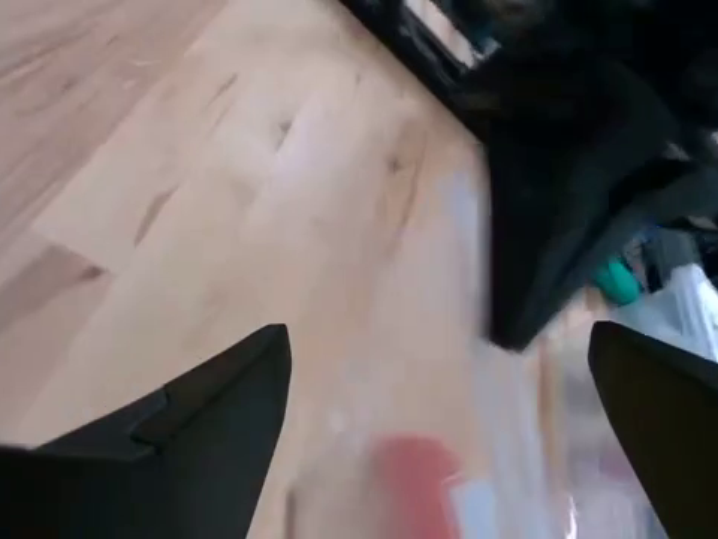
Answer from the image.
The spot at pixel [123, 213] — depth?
around 10.6 inches
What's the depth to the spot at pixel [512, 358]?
around 18.3 inches
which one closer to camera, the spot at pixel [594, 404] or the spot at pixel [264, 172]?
the spot at pixel [264, 172]
